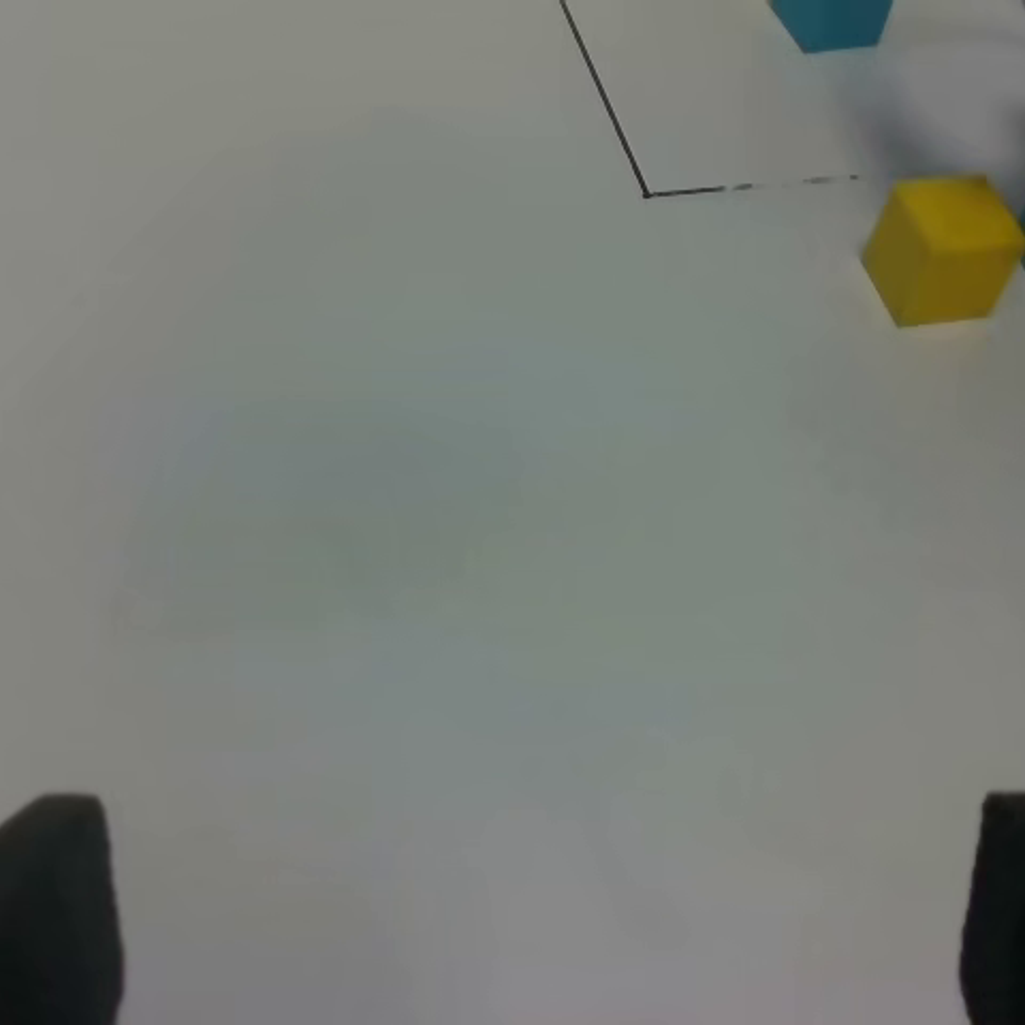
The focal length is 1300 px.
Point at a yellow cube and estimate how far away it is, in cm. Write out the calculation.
Location: (942, 255)
Edge pixels: (936, 180), (953, 320)
Size in pixels = √((953 - 936)² + (320 - 180)²) = 141 px
True size ≈ 5.3 cm
Distance from the camera = focal length · true size / size in pixels = 1300 · 5.3 / 141 = 48.9 cm
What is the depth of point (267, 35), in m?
0.581
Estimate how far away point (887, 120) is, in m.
0.579
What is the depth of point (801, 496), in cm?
44.8
